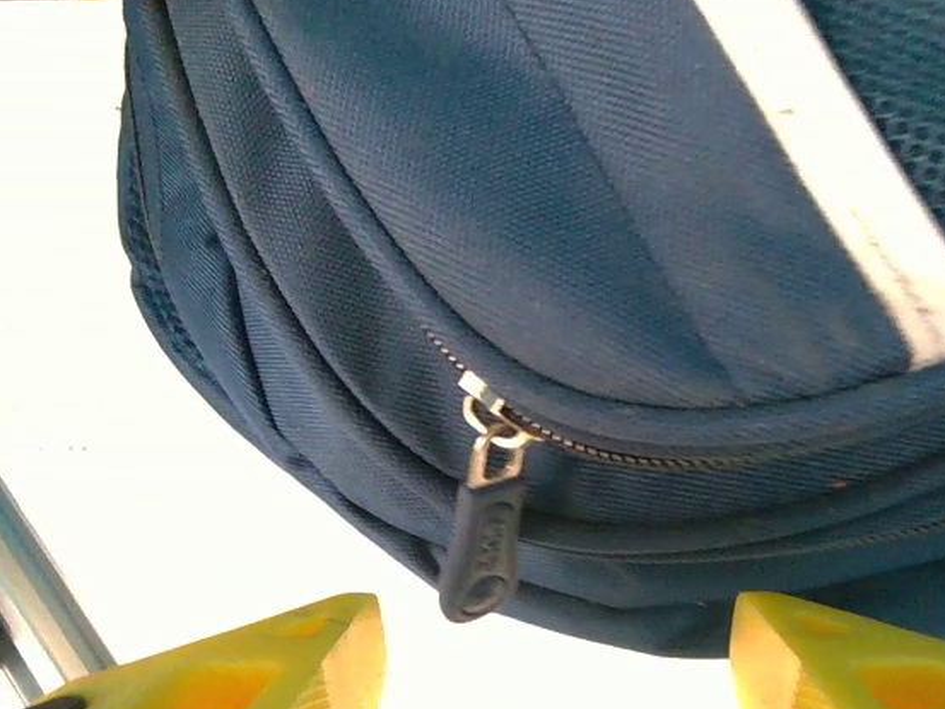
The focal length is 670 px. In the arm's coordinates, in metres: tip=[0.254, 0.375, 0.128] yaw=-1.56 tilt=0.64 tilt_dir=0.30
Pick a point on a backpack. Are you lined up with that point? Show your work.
Backpack: at (564, 183)
Where the gripper would land, going straight down: (589, 592)
Offset right in the image ≈ 0.005 m (measured in the arm's xy plane; from this camera angle, the point appears left of the landing spot)
Offset up in the image ≈ 0.059 m
Image right, in the arm's axes = (cos(yaw), sin(yaw)) = (cos(-1.56), sin(-1.56)) = (0.011, -1.000)
Image up, in the arm's axes = (-sin(yaw), cos(yaw)) = (1.000, 0.011)
Move = offset right × image right + offset up × image up = 0.005 × (0.011, -1.000) + 0.059 × (1.000, 0.011) = (0.059, -0.004) m
Target = tip + move = (0.254, 0.375) + (0.059, -0.004) = (0.313, 0.371) m
Distance to move = √(0.059² + (-0.004)²) = 0.059 m
Lined up (within 0.02 m)? 0.059 ≥ 0.02, so no
